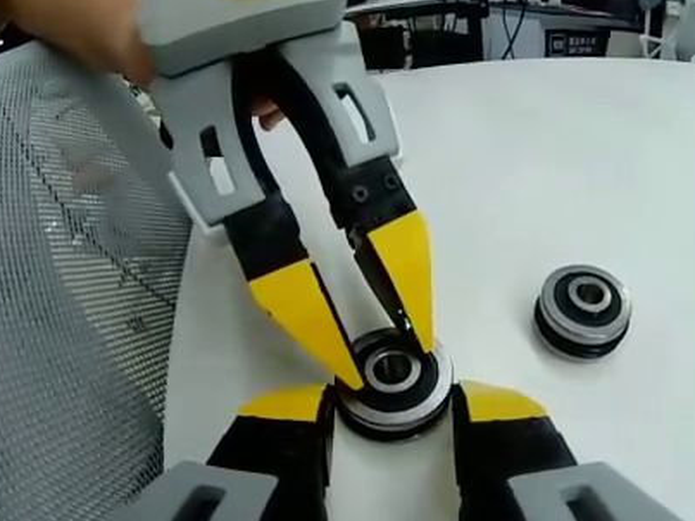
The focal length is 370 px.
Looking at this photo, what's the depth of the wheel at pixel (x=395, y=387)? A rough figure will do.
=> about 5 in
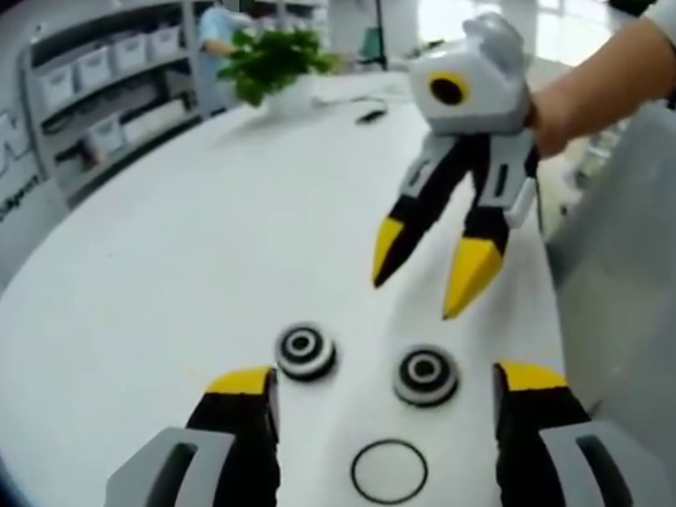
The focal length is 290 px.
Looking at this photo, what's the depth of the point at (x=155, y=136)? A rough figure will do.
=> about 72 in
